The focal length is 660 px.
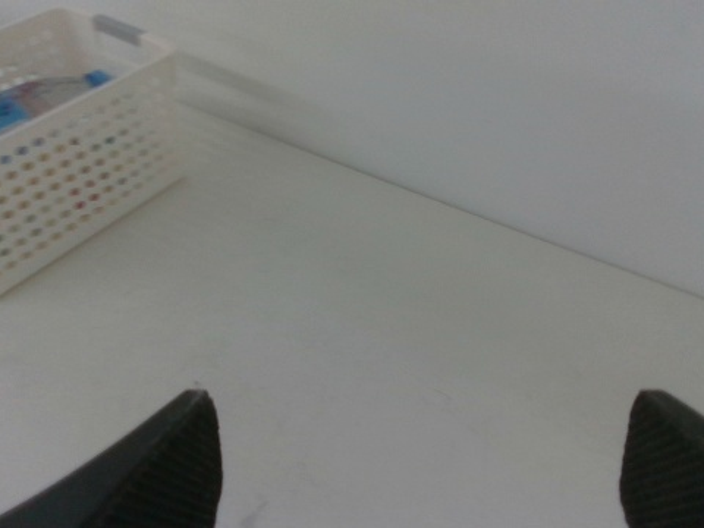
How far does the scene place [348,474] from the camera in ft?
1.515

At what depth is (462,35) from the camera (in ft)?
1.826

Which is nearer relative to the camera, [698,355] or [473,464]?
[473,464]

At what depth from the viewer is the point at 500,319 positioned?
56.9cm

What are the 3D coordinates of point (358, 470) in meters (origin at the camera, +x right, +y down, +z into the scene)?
(0.005, 0.145, 0.465)

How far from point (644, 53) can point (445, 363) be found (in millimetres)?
277

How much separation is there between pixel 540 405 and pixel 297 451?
0.188m

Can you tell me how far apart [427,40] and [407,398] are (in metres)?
0.308

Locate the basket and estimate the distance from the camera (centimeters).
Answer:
[57,167], 57.8 centimeters

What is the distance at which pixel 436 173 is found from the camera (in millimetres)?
670

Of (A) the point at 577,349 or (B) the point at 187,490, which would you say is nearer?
(B) the point at 187,490

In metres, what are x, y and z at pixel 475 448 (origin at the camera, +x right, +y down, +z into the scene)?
(0.090, 0.133, 0.477)

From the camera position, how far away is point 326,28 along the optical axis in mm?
636

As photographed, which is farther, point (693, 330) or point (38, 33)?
point (38, 33)

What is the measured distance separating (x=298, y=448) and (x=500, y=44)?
35.6 centimetres

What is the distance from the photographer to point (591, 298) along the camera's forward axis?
0.586 metres

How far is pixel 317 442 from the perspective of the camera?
18.95 inches

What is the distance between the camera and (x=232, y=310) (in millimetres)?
578
